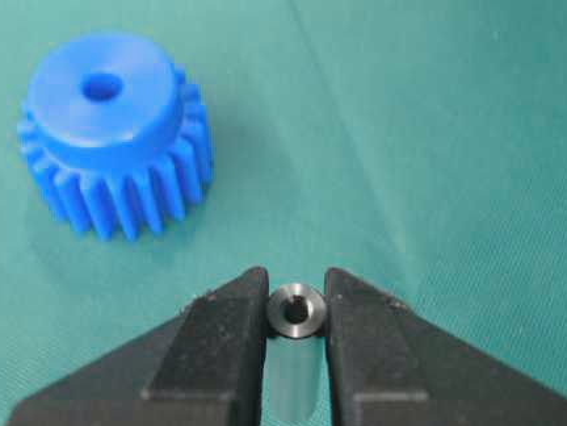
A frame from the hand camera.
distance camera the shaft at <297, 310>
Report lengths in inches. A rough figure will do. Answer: 6 in
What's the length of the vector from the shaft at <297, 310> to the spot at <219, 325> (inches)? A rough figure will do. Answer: 1 in
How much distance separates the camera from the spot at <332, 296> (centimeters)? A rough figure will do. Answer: 14 cm
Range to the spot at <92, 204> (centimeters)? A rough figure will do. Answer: 29 cm
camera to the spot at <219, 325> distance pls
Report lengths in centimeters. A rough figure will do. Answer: 12 cm
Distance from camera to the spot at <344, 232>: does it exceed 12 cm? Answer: yes
